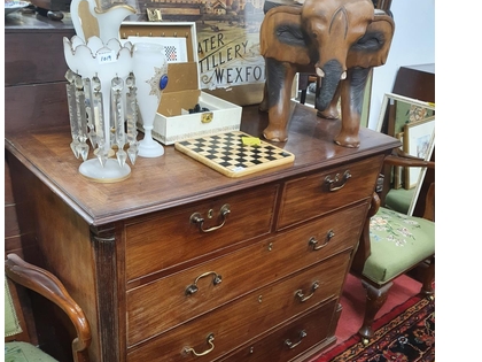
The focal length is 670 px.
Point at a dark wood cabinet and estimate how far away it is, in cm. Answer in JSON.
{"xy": [192, 272], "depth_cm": 157.0}
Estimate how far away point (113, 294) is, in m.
1.450
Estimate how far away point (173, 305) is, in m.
1.585
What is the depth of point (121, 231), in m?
1.377
